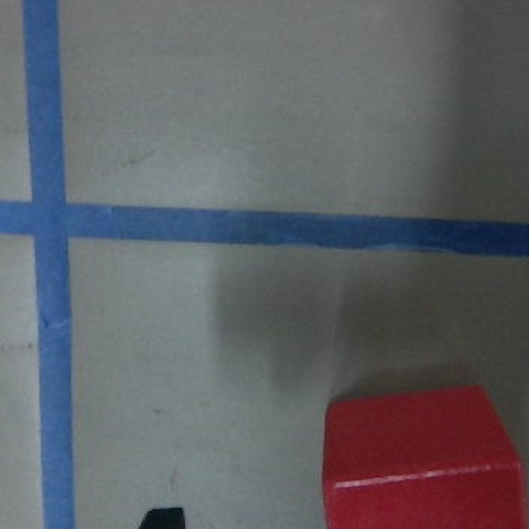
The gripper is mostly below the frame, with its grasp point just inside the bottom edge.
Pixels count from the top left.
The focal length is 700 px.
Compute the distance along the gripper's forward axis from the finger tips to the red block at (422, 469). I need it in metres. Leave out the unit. 0.014
